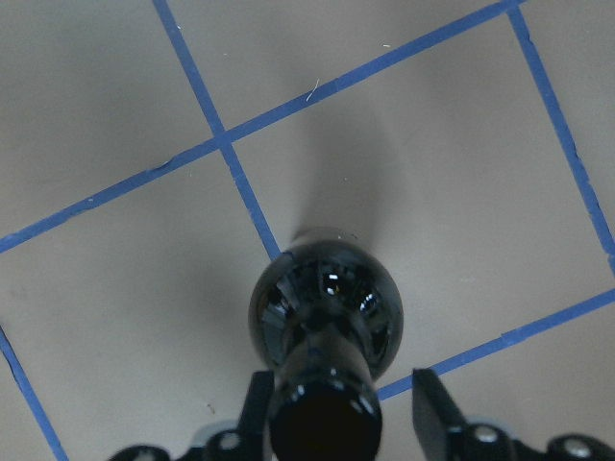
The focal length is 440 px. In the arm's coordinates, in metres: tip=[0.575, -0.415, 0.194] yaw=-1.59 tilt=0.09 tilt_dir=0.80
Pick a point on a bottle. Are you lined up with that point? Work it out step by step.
Bottle: pixel (323, 316)
Spot straight below the gripper: (343, 394)
Offset right in the picture ~ -0.006 m
Offset up in the picture ~ 0.026 m
Picture right, in the arm's axes = (cos(yaw), sin(yaw)) = (cos(-1.59), sin(-1.59)) = (-0.019, -1.000)
Picture up, in the arm's axes = (-sin(yaw), cos(yaw)) = (1.000, -0.019)
Move = offset right * picture right + offset up * picture up = -0.006 * (-0.019, -1.000) + 0.026 * (1.000, -0.019) = (0.026, 0.006) m
Target = tip + move = (0.575, -0.415) + (0.026, 0.006) = (0.601, -0.409) m
Distance to move = sqrt(0.026**2 + 0.006**2) = 0.027 m
Lined up (within 0.02 m)? 0.027 >= 0.02, so no
